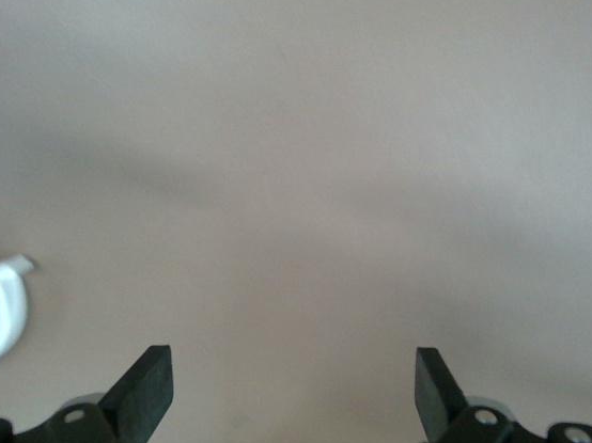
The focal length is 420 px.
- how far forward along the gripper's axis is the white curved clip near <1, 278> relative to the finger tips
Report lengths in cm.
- roughly 20.9 centimeters
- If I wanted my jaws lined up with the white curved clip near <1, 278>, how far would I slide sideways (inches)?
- 11.0 inches left
